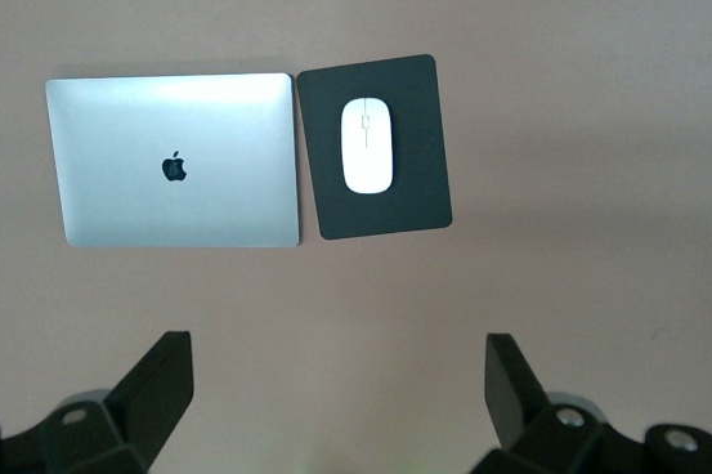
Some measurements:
How far would my fingertips travel in a straight line to get to the white mouse? [cm] A rough figure will do. Number only.
Answer: 43
